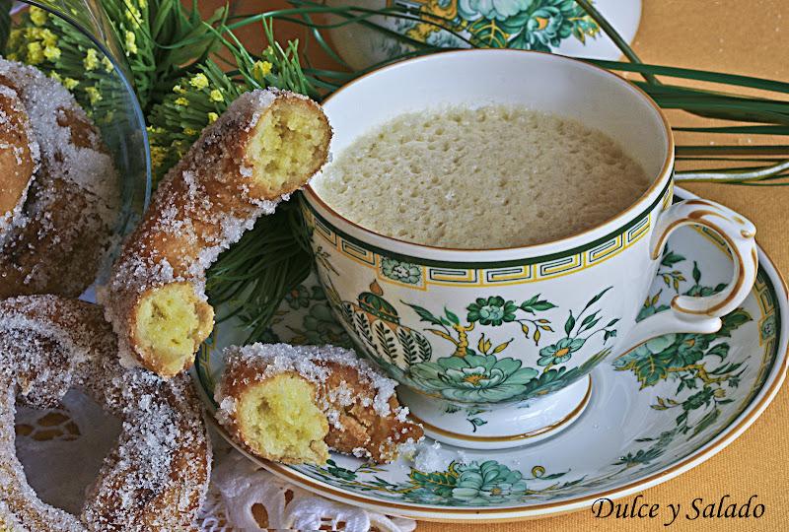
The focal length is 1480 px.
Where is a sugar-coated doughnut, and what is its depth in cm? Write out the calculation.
Position in the image: (208, 222)
Edges: (121, 360), (295, 94)
Span in the image = sqrt((295 - 121)^2 + (360 - 94)^2) = 318 px
Actual span ≈ 7.9 cm
Depth = focal length * actual span / span in the image = 1480 * 7.9 / 318 = 36.8 cm
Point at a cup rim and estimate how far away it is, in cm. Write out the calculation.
Position in the image: (537, 246)
Edges: (306, 184), (673, 158)
Span in the image = sqrt((673 - 306)^2 + (184 - 158)^2) = 368 px
Actual span ≈ 9.0 cm
Depth = focal length * actual span / span in the image = 1480 * 9.0 / 368 = 36.2 cm
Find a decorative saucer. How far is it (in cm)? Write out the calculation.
Position in the image: (611, 428)
Edges: (266, 467), (784, 364)
Span in the image = sqrt((784 - 266)^2 + (467 - 364)^2) = 528 px
Actual span ≈ 14.0 cm
Depth = focal length * actual span / span in the image = 1480 * 14.0 / 528 = 39.2 cm
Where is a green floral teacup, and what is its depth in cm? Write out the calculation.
Position in the image: (515, 299)
Edges: (389, 373), (665, 121)
Span in the image = sqrt((665 - 389)^2 + (373 - 121)^2) = 374 px
Actual span ≈ 9.6 cm
Depth = focal length * actual span / span in the image = 1480 * 9.6 / 374 = 38.0 cm
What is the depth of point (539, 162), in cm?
40.0
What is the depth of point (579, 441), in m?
0.40
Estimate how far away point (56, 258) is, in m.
0.40
